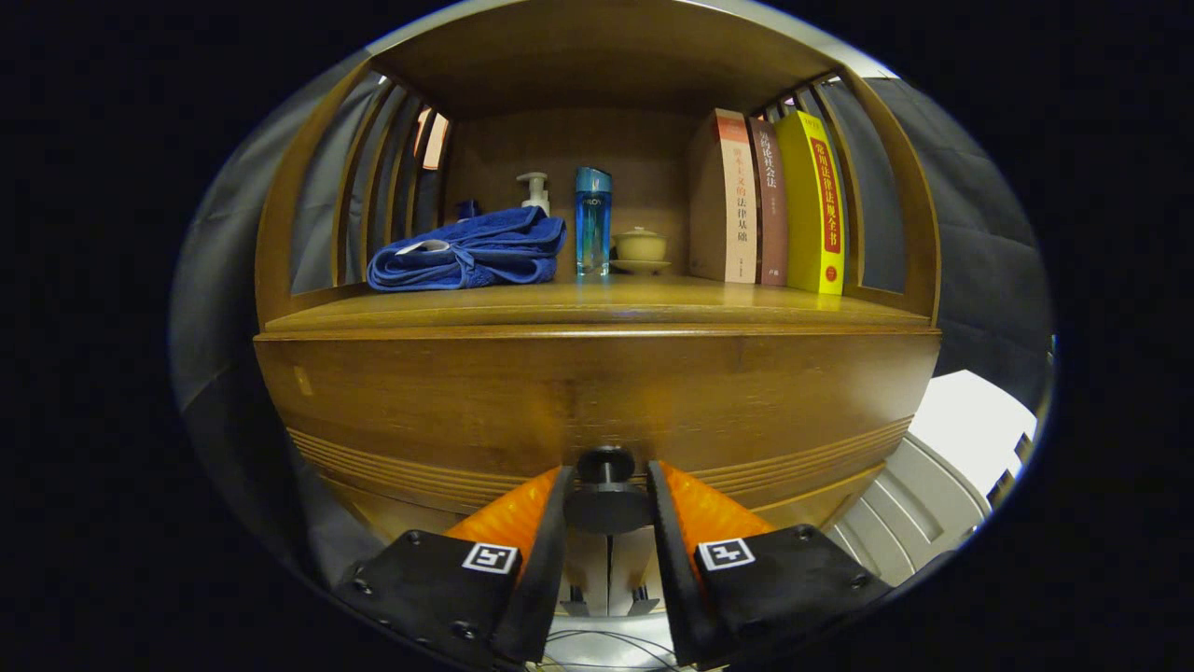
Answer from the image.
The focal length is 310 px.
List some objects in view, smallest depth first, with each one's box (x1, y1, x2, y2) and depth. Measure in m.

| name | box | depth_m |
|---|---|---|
| blue towel | [367, 205, 565, 292] | 0.236 |
| yellow book | [774, 111, 845, 295] | 0.240 |
| dark brown book | [748, 118, 789, 287] | 0.314 |
| blue bottle | [575, 167, 612, 276] | 0.384 |
| ceramic lidded cup | [612, 227, 668, 261] | 0.388 |
| white pump bottle | [517, 172, 550, 217] | 0.405 |

